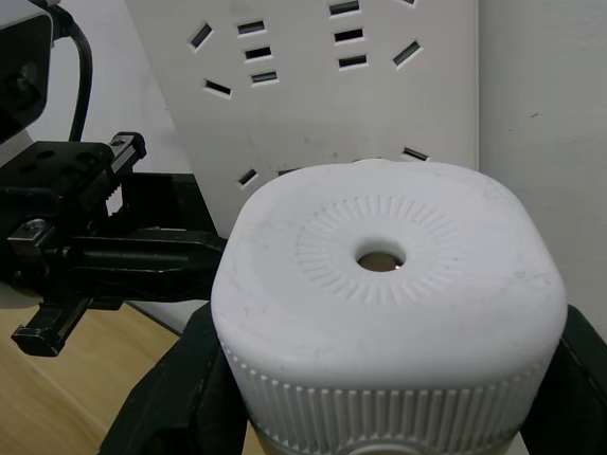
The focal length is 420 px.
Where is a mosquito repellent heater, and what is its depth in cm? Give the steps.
Pixel: (389, 309)
Opposite edges: (216, 328), (561, 328)
Apparent size = 561 - 216 = 345 px
Physical size ~ 5.1 cm
Distance from the camera = focal length * physical size / apparent size = 420 * 5.1 / 345 = 6.2 cm
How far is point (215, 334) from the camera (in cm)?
7.4
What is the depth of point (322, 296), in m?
0.064
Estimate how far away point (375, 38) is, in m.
0.095
